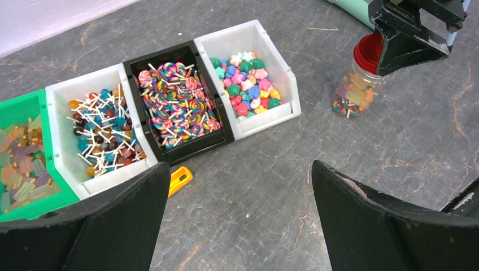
### After going 10 centimetres forward, am I still short of the jar? Reply YES or NO.
YES

### Lateral offset direction of the red lid relative to the TCP: left or right?
Right

### Where does the white plastic bin at pixel column 243, row 38 sit laterally compared with the fingertips?
Right by 0.5 centimetres

### Determine the left-right offset of the jar from the fingertips.
Right by 18.4 centimetres

